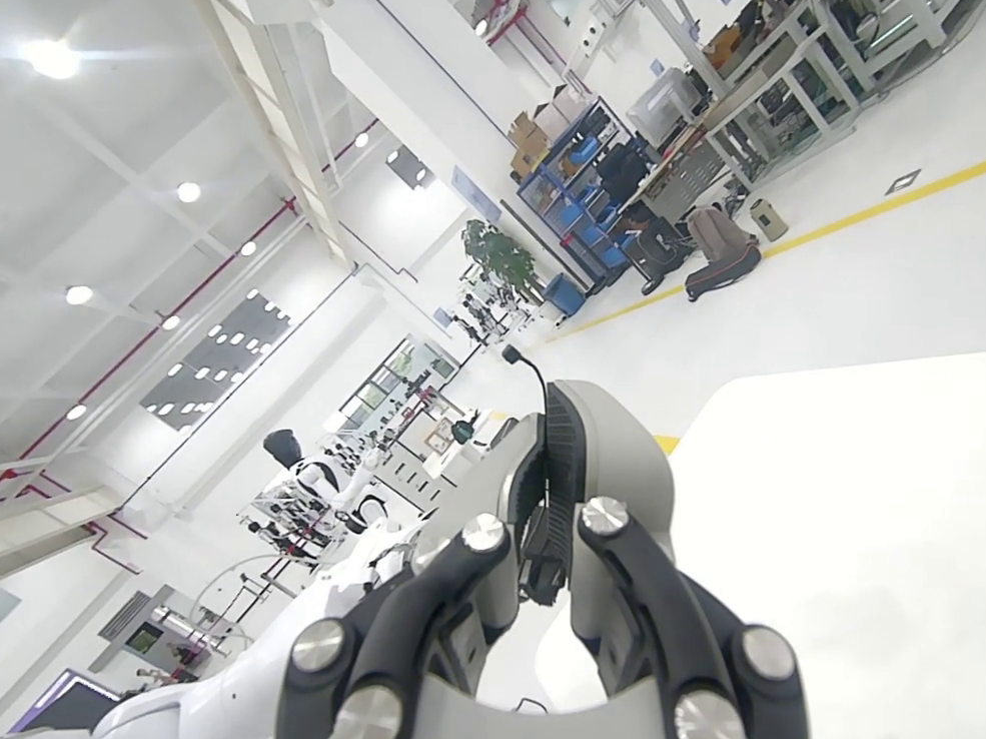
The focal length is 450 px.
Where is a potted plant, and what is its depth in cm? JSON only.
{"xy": [488, 246], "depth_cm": 574.9}
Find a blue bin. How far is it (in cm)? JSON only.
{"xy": [560, 290], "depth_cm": 558.9}
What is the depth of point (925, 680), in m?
0.330
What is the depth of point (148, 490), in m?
6.417
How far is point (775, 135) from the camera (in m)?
3.793
